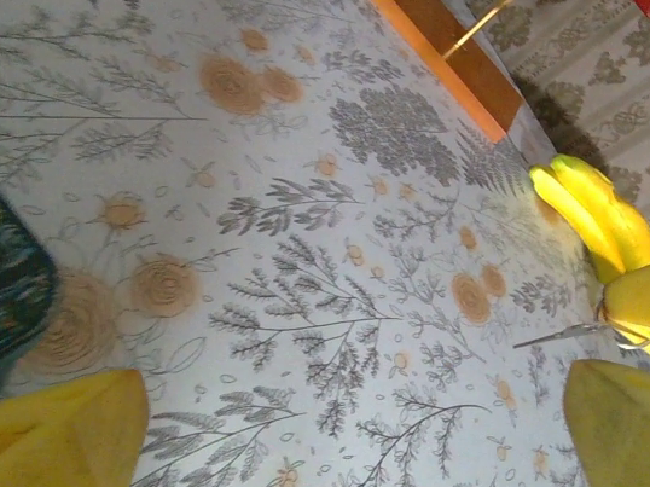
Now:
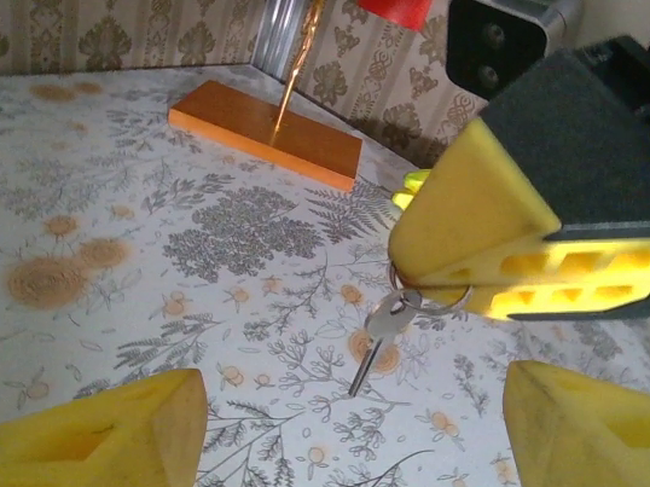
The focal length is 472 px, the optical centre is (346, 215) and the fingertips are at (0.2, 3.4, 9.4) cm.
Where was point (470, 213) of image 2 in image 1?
out of view
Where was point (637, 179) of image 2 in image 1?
out of view
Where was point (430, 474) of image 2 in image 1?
[482, 430]
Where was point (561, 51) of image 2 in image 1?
out of view
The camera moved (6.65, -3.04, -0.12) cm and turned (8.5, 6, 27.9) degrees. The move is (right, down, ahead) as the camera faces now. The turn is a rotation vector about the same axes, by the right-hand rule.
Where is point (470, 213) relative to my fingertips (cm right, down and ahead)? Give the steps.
In image 1: out of view, so can't triangulate
Estimated depth ≈ 10.6 cm
Right of the camera = (x − centre x) × depth ÷ focal length = (470 − 346) × 10.6 ÷ 472 = 2.8 cm
Down from the camera = (y − centre y) × depth ÷ focal length = (213 − 215) × 10.6 ÷ 472 = 0.0 cm
Offset = (right, down, depth) − fingertips = (2.8, 0.0, 10.6) − (0.2, 3.4, 9.4) = (2.6, -3.4, 1.2) cm
Between the fingers? no
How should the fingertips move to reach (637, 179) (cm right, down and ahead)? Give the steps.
In image 1: out of view, so can't triangulate
Estimated depth ≈ 9.5 cm
Right of the camera = (x − centre x) × depth ÷ focal length = (637 − 346) × 9.5 ÷ 472 = 5.9 cm
Down from the camera = (y − centre y) × depth ÷ focal length = (179 − 215) × 9.5 ÷ 472 = -0.7 cm
Offset = (right, down, depth) − fingertips = (5.9, -0.7, 9.5) − (0.2, 3.4, 9.4) = (5.7, -4.1, 0.1) cm
Between the fingers? no
